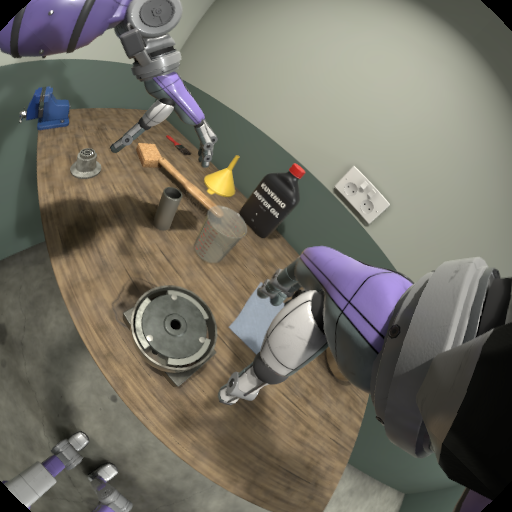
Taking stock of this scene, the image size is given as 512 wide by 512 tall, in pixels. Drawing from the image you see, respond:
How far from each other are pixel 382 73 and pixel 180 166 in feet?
2.28

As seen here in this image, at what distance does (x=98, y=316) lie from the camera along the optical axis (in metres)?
0.24

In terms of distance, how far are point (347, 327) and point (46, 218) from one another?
0.49m

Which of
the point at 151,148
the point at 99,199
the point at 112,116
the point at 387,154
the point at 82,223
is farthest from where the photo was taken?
the point at 112,116

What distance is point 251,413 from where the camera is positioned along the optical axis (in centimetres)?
27.9

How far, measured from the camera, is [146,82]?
0.16 metres

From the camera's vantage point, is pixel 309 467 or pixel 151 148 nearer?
pixel 309 467

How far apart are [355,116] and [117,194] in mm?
649

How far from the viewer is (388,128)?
1.291 feet

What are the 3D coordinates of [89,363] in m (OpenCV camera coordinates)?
(-0.855, 0.552, 0.704)

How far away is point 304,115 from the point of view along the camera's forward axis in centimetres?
50.3

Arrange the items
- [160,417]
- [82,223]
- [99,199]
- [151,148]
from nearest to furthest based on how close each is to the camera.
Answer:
[160,417] → [82,223] → [99,199] → [151,148]

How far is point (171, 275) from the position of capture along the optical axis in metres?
0.37

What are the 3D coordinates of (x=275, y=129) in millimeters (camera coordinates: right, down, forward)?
(62, -403, 567)

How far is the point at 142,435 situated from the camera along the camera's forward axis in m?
0.63

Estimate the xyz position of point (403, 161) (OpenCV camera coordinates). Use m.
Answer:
(0.392, -0.251, 0.406)

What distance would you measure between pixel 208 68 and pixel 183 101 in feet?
2.32

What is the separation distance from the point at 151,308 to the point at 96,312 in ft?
0.39

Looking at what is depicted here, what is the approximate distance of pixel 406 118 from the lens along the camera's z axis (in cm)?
35.3

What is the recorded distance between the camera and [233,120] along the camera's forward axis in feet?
2.06

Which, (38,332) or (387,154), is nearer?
(387,154)

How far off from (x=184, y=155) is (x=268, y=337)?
2.460 feet

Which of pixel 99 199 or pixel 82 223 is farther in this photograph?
pixel 99 199
